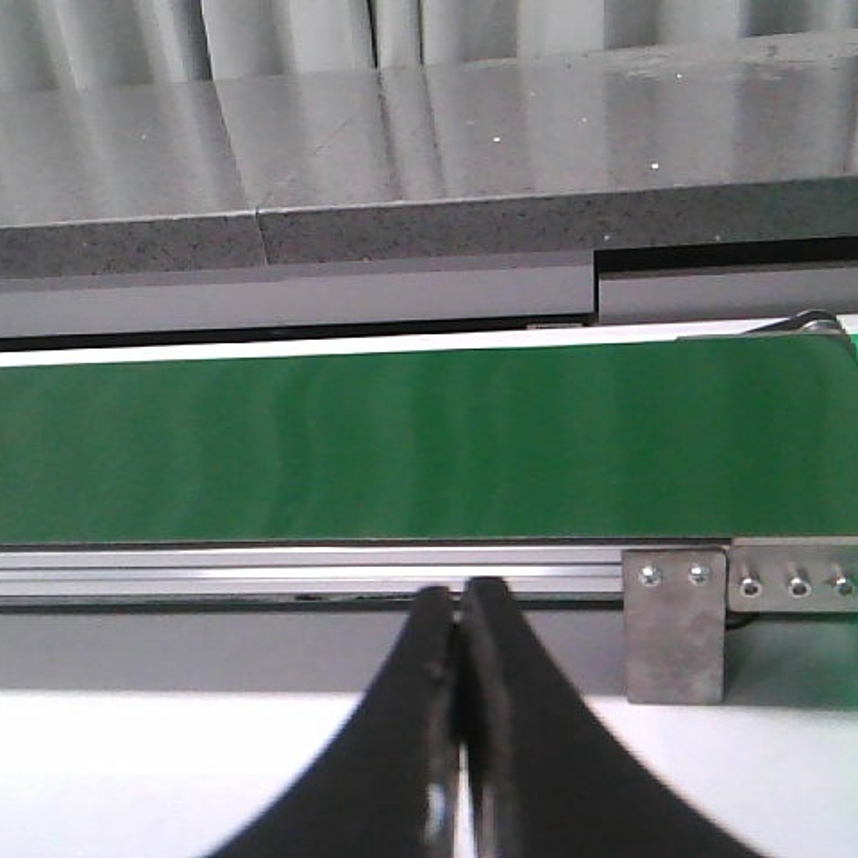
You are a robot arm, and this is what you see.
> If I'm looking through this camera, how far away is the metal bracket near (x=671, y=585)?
The range from the camera to the metal bracket near (x=671, y=585) is 0.288 meters.
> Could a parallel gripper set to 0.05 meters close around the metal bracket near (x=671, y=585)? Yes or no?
Yes.
